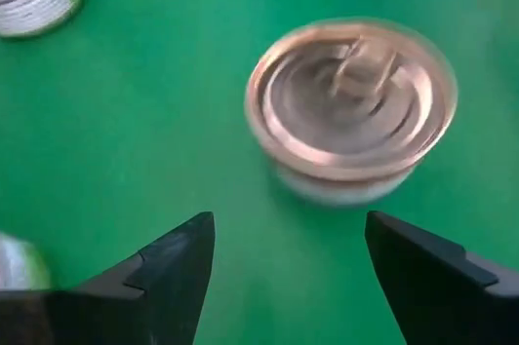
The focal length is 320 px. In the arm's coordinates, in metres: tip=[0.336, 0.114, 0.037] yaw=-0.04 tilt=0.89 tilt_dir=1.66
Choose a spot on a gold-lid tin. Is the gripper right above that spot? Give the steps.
Gold-lid tin: at (351, 105)
Where the gripper would land: (303, 259)
Gap right in the picture ≈ 0.025 m
Gap up in the picture ≈ 0.048 m
Picture right, in the arm's axes = (cos(yaw), sin(yaw)) = (cos(-0.04), sin(-0.04)) = (0.999, -0.040)
Picture up, in the arm's axes = (-sin(yaw), cos(yaw)) = (0.040, 0.999)
Move = gap right · picture right + gap up · picture up = 0.025 · (0.999, -0.040) + 0.048 · (0.040, 0.999) = (0.027, 0.047) m
Goal = tip + move = (0.336, 0.114) + (0.027, 0.047) = (0.363, 0.161) m
Distance to move = √(0.027² + 0.047²) = 0.054 m
Lined up (within 0.02 m)? 0.054 ≥ 0.02, so no
